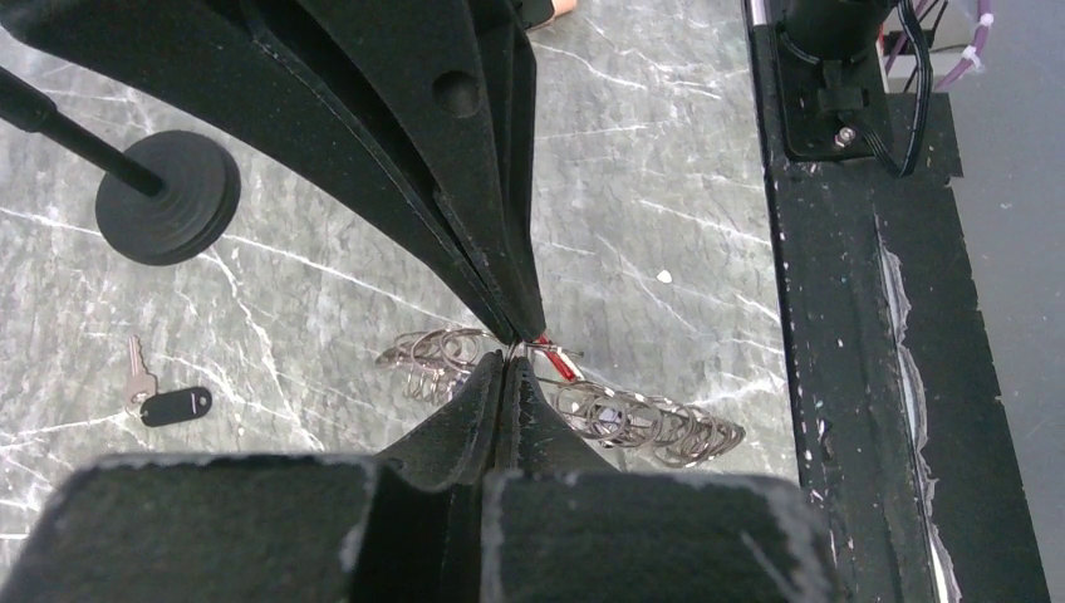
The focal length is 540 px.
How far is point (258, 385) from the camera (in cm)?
37.4
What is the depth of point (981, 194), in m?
0.355
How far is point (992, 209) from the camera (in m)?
0.352
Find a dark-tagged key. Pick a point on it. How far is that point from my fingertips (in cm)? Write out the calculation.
Where the fingertips would meet: pixel (508, 368), depth: about 14.9 cm
Dark-tagged key: pixel (182, 405), depth: about 37.1 cm
Ahead = object depth - fingertip depth = 37.1 - 14.9 = 22.2 cm
Right of the fingertips: about -23.5 cm
Down from the fingertips: about 5.2 cm
Straight-line distance = sqrt(ahead^2 + right^2 + down^2) = sqrt(22.2^2 + (-23.5)^2 + 5.2^2) = 32.7 cm
